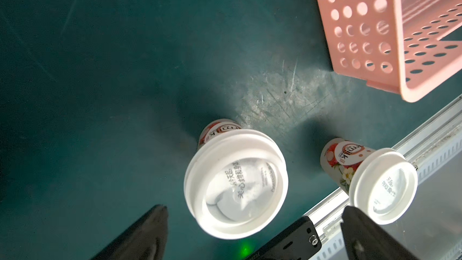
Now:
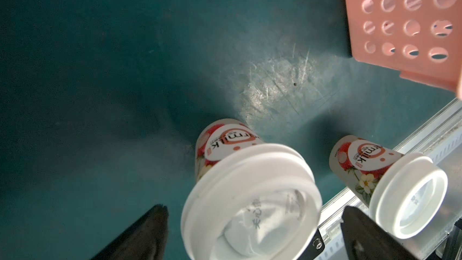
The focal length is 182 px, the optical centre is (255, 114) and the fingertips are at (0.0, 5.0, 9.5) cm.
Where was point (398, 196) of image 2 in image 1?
[370, 183]
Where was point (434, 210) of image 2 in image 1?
[409, 202]
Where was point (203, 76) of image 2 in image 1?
[212, 85]
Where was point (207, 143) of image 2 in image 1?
[206, 134]
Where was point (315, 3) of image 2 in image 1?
[299, 30]
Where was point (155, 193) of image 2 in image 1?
[162, 186]
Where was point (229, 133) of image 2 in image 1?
[223, 126]
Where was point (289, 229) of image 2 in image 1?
[265, 199]
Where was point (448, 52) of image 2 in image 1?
[391, 65]
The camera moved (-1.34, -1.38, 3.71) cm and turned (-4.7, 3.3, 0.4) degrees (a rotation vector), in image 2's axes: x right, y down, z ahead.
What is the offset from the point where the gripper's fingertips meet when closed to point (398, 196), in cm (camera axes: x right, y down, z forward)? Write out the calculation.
Match in image 1: (370, 183)
Lens distortion: small
Without the rotation = (370, 183) rotated by (4.7, -3.3, -0.4) degrees = (353, 164)
Parallax in x = 353 - 398 = -45 px
Pixels from centre = 353 - 255 = 98 px
Depth = (focal length * move right - pixels from centre * move ahead) / parallax = (182 * (-1.34) - 98 * 3.71) / (-45) = (-243.88 - 363.58) / (-45) = -607.46 / (-45) = 13.5 cm
Right of the camera ~ 10.6 cm
Down from the camera ~ 5.7 cm
Offset = (right, down, depth) - fingertips = (10.6, 5.7, 13.5) - (0.0, 5.0, 9.5) = (10.6, 0.7, 4.0) cm
Would the fingertips close on that exact spot? no
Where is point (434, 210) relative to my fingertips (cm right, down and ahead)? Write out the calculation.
Match in image 1: (409, 202)
Lens distortion: small
Without the rotation = (409, 202) rotated by (4.7, -3.3, -0.4) degrees = (388, 180)
Parallax in x = 388 - 434 = -46 px
Pixels from centre = 388 - 255 = 133 px
Depth = (focal length * move right - pixels from centre * move ahead) / parallax = (182 * (-1.34) - 133 * 3.71) / (-46) = (-243.88 - 493.43) / (-46) = -737.31 / (-46) = 16.0 cm
Right of the camera ~ 15.8 cm
Down from the camera ~ 8.0 cm
Offset = (right, down, depth) - fingertips = (15.8, 8.0, 16.0) - (0.0, 5.0, 9.5) = (15.8, 3.0, 6.5) cm
Would the fingertips close on that exact spot? no
